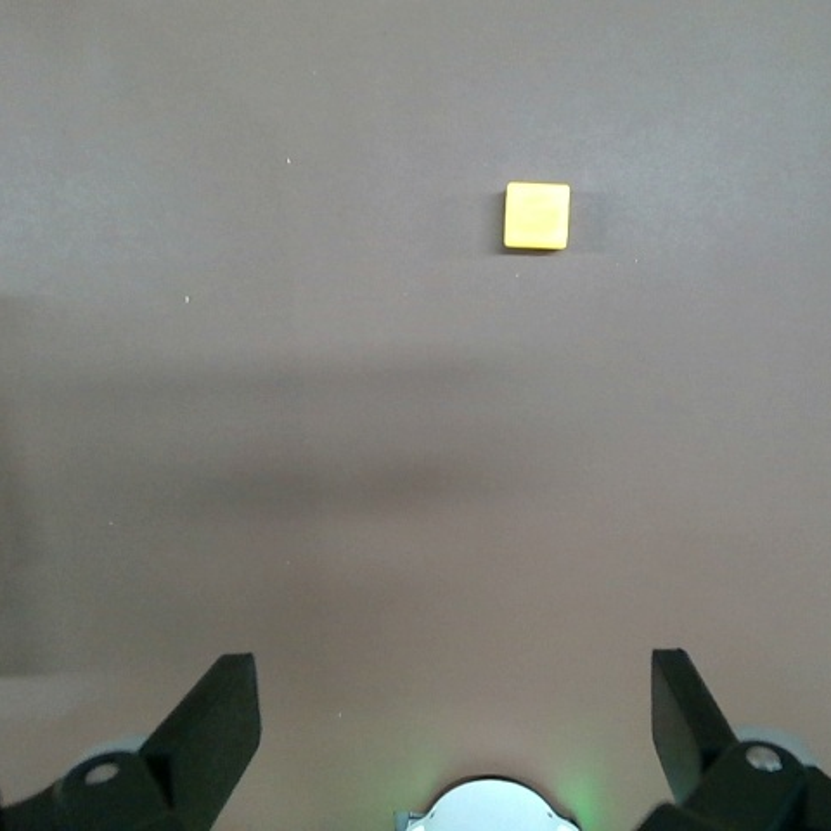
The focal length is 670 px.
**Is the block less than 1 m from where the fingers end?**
Yes.

